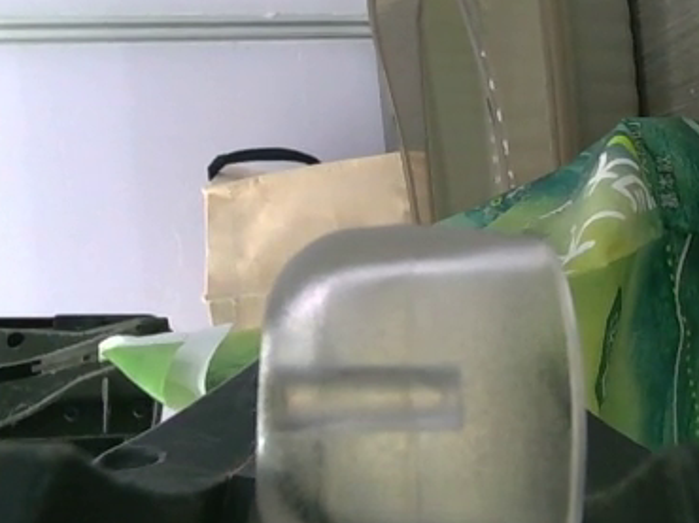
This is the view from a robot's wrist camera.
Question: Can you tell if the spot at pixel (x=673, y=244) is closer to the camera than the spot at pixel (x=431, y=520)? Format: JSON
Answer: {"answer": false}

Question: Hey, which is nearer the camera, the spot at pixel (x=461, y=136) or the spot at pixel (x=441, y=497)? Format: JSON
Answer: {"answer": "spot at pixel (x=441, y=497)"}

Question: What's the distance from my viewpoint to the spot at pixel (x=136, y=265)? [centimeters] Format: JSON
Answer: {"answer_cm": 105.4}

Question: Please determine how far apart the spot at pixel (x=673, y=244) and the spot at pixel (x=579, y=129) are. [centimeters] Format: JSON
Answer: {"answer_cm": 22.4}

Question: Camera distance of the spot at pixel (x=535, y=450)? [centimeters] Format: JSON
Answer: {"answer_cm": 6.2}

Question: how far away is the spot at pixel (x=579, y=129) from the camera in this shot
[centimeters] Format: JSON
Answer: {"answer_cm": 40.6}

